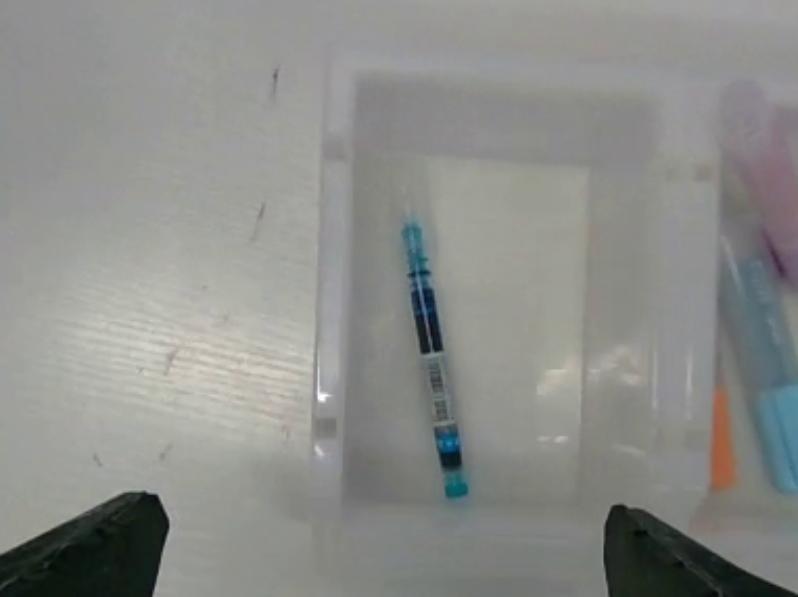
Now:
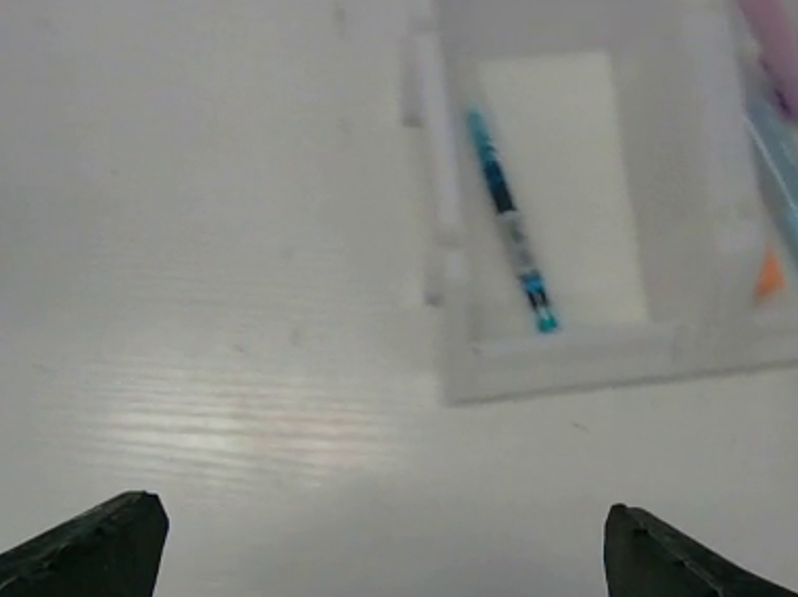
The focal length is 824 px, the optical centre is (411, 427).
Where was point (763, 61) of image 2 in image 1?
[762, 225]
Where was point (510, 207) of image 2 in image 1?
[435, 347]
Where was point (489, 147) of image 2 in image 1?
[423, 269]
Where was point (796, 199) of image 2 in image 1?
[772, 387]
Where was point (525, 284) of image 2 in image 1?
[438, 440]
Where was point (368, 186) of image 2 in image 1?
[273, 292]
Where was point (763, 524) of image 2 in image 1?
out of view
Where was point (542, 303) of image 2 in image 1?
[454, 465]
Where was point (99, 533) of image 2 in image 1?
on the gripper
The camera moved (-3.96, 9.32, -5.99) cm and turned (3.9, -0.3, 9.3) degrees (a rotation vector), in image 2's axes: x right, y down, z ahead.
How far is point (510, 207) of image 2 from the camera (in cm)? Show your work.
Same point in image 1: (435, 347)
Lens distortion: small
With the camera's turn undone = (435, 347) rotated by (-3.9, 0.3, -9.3) degrees = (431, 400)
Shift in y = 400 - 207 = 193 px
Pixels from centre = 400 - 427 = -27 px
Depth = (focal length * move down - pixels from centre * move ahead) / shift = (824 * 9.32 - (-27) * (-5.99)) / 193 = (7679.68 - 161.73) / 193 = 7517.95 / 193 = 39.0 cm
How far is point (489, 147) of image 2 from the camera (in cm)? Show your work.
Same point in image 1: (423, 269)
Lens distortion: small
With the camera's turn undone = (423, 269) rotated by (-3.9, 0.3, -9.3) degrees = (406, 326)
Shift in y = 326 - 147 = 179 px
Pixels from centre = 326 - 427 = -101 px
Depth = (focal length * move down - pixels from centre * move ahead) / shift = (824 * 9.32 - (-101) * (-5.99)) / 179 = (7679.68 - 604.99) / 179 = 7074.69 / 179 = 39.5 cm
